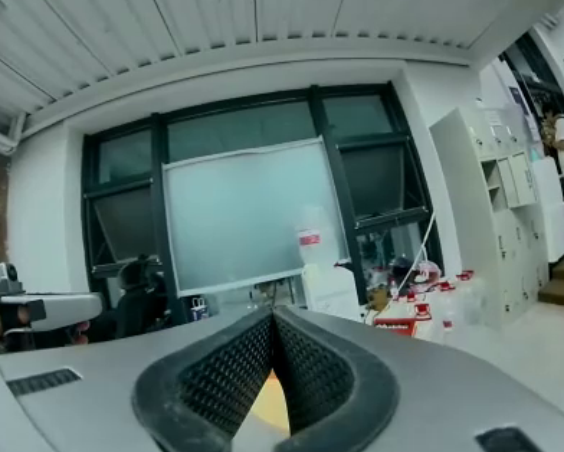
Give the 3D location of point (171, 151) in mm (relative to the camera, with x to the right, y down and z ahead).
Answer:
(-1121, -733, 1974)

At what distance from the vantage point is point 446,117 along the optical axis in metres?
1.446

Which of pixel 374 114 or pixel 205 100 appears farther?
pixel 374 114

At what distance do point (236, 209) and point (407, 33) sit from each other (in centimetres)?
251.5

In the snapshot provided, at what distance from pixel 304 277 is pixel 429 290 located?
1.208 meters

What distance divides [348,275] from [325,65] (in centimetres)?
183.1

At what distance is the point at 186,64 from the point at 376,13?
70.21 inches

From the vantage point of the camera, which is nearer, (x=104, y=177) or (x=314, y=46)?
(x=314, y=46)

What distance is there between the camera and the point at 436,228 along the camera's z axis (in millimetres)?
1925

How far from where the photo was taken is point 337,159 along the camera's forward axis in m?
1.909

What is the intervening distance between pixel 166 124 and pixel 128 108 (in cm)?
41.3

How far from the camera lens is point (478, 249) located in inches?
57.24

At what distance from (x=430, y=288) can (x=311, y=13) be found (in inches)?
101.31

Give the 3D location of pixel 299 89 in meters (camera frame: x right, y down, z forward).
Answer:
(0.190, -1.393, 1.968)

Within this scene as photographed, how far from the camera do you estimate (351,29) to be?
1502mm

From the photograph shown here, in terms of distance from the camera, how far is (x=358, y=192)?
210.2 centimetres

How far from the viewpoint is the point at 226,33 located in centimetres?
138.5

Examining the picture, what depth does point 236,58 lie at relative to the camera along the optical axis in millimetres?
1561

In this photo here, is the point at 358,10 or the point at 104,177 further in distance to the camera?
the point at 104,177

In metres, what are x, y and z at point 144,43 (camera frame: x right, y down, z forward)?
(-1.154, -1.478, 1.244)

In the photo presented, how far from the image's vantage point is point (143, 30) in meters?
1.115
